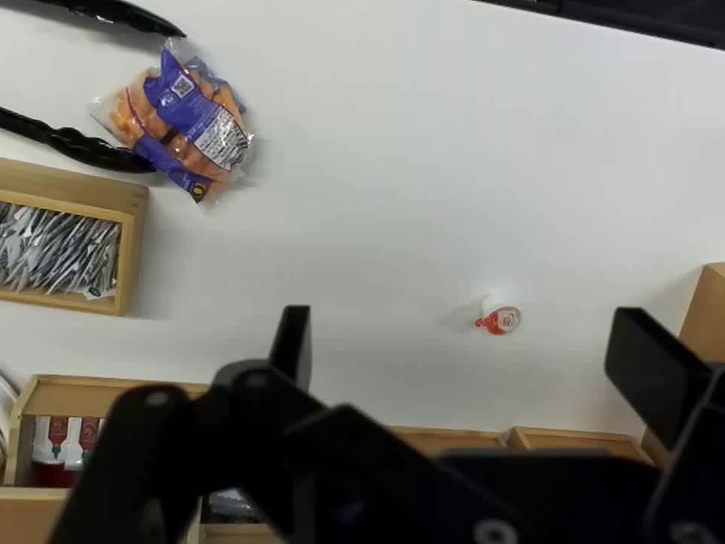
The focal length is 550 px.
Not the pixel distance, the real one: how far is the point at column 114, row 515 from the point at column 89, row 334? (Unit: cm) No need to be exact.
roughly 48 centimetres
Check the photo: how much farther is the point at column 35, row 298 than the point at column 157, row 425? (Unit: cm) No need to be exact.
roughly 36 centimetres
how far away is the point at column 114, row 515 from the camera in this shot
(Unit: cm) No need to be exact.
roughly 8 centimetres
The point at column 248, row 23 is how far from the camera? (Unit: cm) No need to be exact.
roughly 41 centimetres
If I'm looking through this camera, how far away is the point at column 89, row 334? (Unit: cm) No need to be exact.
roughly 51 centimetres
